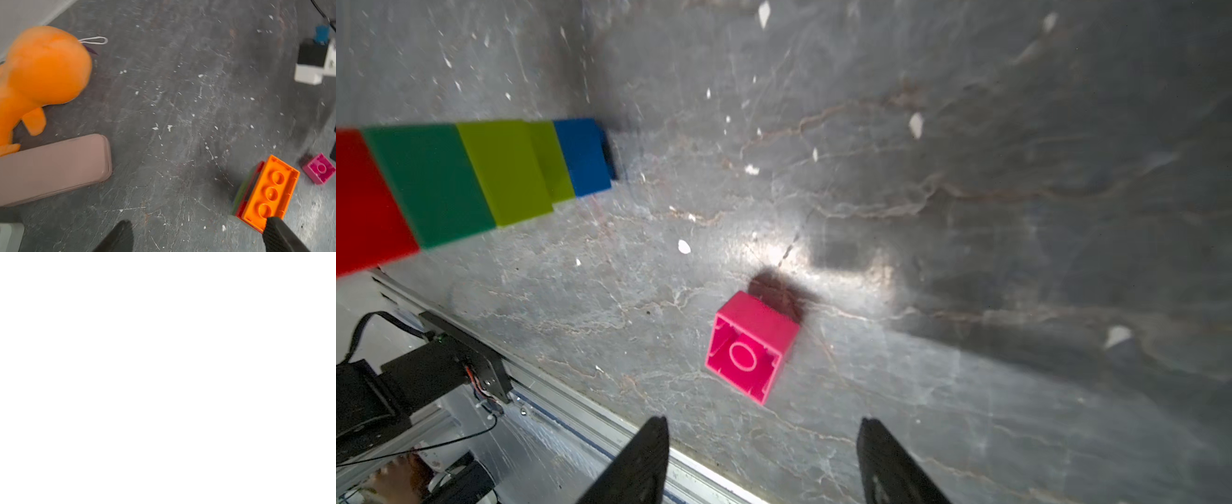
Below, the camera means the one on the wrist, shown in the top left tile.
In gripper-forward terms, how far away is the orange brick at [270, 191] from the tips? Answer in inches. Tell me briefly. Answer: Approx. 3.3 inches.
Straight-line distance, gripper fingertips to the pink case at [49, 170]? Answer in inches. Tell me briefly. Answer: About 11.6 inches from the pink case at [49, 170].
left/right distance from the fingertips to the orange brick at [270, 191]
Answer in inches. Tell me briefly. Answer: Roughly 2.7 inches to the right.
